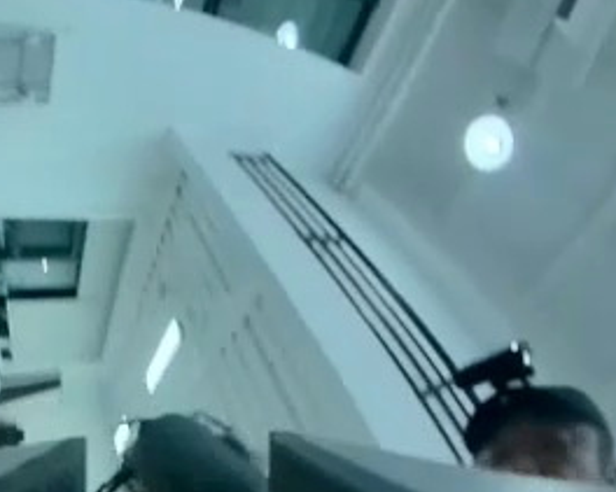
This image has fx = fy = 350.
The distance from the camera to the spot at (358, 173) is 435 centimeters.
The depth at the spot at (134, 12) is 225 centimeters.
The estimated depth of the spot at (127, 134) from the camera is 276 centimeters.
From the viewpoint, the spot at (400, 183) is farther than the spot at (220, 57) by approximately 121 centimeters.
Relative to the camera, the spot at (330, 75) sits at a depth of 369 centimeters.
The spot at (404, 31) sits 367 centimeters from the camera.
The estimated distance from the spot at (400, 183) to the spot at (330, 75) is 137 centimeters.
